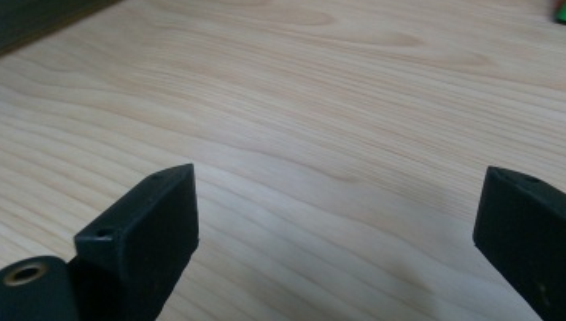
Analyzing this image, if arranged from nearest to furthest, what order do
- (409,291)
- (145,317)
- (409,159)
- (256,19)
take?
1. (145,317)
2. (409,291)
3. (409,159)
4. (256,19)

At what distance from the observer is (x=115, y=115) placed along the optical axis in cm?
16.6

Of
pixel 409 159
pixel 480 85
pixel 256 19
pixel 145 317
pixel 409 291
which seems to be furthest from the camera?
pixel 256 19

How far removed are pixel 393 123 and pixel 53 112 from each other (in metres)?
0.160

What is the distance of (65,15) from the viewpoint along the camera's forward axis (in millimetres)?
214

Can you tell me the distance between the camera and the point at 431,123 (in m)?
0.152

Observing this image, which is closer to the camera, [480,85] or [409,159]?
[409,159]

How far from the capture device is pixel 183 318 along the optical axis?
0.114 m

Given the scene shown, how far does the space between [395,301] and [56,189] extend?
13.9 centimetres

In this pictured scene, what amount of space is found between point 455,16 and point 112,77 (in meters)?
0.189

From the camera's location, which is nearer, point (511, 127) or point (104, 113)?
point (511, 127)

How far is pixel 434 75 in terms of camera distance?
16.7 cm

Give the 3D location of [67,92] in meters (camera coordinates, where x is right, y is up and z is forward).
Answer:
(-0.107, 0.033, 0.177)

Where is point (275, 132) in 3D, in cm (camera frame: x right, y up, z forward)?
(-0.3, 1.2, 15.4)

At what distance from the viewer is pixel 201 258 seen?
4.93 inches

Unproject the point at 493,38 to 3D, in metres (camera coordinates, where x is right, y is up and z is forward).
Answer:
(0.113, 0.065, 0.180)

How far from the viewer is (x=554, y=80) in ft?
0.528

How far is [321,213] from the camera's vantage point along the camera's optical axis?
131 millimetres

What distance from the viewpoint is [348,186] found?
137mm

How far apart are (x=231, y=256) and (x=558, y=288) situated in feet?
0.312

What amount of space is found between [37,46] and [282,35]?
13.6cm

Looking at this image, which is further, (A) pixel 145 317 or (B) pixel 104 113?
(B) pixel 104 113

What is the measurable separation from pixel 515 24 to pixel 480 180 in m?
0.110
